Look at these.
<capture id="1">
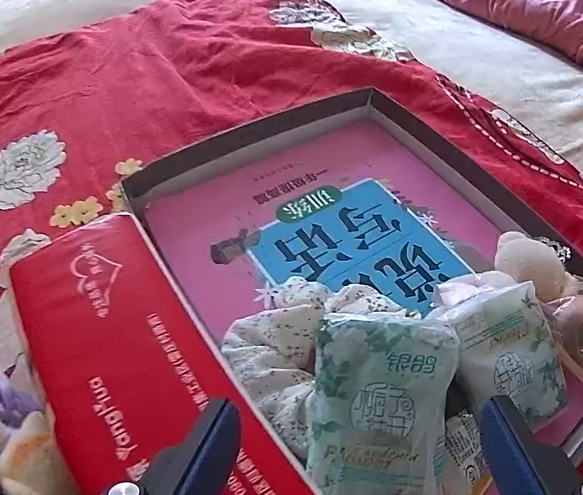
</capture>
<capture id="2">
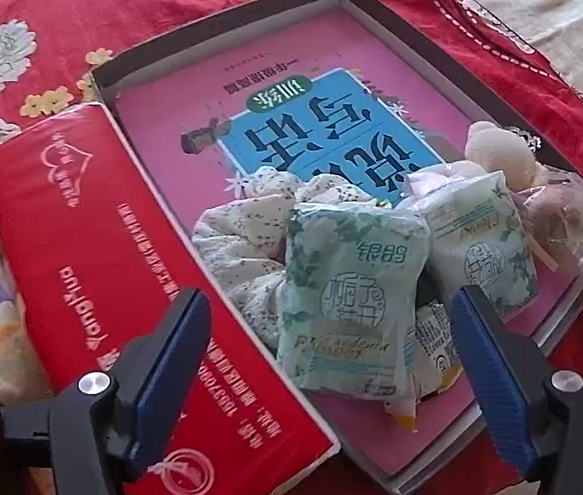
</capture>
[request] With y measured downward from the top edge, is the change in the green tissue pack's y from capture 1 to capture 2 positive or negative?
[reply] Negative
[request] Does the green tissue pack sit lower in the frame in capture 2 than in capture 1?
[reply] No
